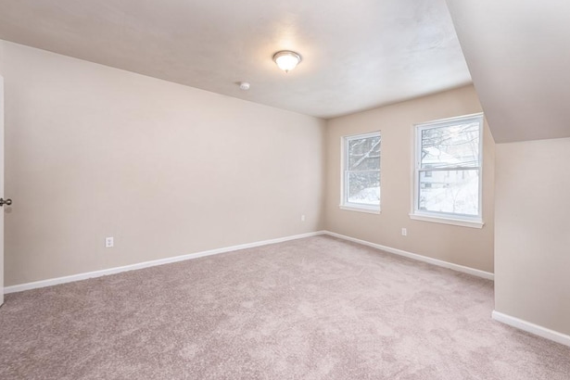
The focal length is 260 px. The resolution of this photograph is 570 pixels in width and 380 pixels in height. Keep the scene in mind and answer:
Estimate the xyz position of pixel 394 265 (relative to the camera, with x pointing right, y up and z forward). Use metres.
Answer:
(1.51, -1.04, 3.51)

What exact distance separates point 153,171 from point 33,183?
1137 millimetres

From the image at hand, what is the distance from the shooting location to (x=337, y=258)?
3.82 m

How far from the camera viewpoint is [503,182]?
2094mm

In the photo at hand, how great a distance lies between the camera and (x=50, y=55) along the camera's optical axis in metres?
2.70

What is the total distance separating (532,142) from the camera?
195 centimetres

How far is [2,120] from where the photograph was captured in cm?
230

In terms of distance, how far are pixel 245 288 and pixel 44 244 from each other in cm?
218

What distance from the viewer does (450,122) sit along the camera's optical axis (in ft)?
11.6

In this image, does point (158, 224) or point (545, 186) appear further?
point (158, 224)

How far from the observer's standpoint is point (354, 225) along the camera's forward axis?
15.9ft

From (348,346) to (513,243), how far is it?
1.58 meters

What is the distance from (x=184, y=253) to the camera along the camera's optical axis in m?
3.69

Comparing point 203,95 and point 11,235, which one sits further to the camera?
point 203,95

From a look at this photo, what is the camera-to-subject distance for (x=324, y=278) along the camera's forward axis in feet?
10.0

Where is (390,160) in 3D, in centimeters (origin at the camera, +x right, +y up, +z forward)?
(175, 48, 420)

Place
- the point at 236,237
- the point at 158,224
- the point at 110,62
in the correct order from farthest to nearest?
1. the point at 236,237
2. the point at 158,224
3. the point at 110,62

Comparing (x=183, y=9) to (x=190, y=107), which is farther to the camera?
(x=190, y=107)

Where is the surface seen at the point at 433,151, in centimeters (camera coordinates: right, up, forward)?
(220, 57, 375)

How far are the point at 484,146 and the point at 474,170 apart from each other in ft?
1.03

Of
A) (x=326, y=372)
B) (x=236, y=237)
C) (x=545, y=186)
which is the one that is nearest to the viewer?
(x=326, y=372)

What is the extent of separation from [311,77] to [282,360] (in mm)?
2934

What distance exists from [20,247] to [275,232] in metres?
3.27
